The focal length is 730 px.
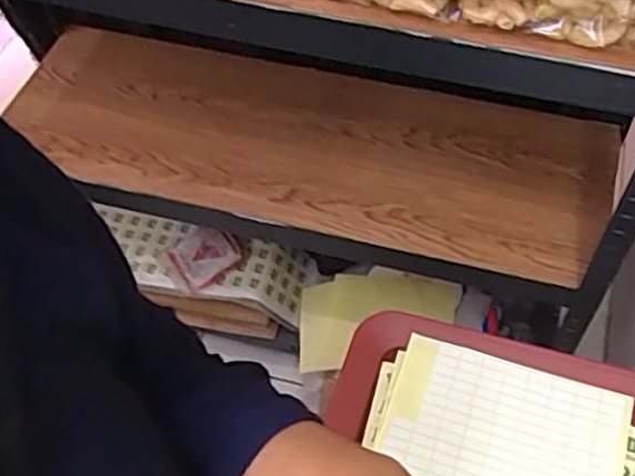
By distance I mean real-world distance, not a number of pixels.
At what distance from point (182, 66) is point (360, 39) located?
0.588 m

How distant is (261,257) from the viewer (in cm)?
131.9

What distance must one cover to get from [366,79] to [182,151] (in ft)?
1.041

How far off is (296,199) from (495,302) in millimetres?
447

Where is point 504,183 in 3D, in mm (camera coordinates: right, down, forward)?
(271, -79, 1040)

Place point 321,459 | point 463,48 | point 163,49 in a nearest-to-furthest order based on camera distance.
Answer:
point 321,459 < point 463,48 < point 163,49

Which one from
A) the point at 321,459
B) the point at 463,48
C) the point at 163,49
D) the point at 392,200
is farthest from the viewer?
the point at 163,49

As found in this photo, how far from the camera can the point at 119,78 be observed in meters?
1.200

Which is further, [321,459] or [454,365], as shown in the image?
[454,365]

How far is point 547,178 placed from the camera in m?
1.043

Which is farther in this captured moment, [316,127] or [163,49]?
[163,49]

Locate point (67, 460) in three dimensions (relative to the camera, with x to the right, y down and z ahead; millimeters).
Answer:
(-76, 69, 231)

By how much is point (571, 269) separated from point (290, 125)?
1.551ft

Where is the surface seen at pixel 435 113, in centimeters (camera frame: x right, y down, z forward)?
(18.3, -19.3, 112.4)

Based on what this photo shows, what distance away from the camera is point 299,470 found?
29.9 centimetres

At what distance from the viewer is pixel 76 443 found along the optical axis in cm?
23.8

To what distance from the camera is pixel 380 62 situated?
716mm

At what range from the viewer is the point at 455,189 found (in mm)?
1040

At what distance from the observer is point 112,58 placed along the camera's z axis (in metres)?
1.220

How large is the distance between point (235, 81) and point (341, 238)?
1.163 feet

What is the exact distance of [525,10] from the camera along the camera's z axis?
24.92 inches

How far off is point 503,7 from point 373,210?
423mm

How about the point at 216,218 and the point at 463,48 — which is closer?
the point at 463,48
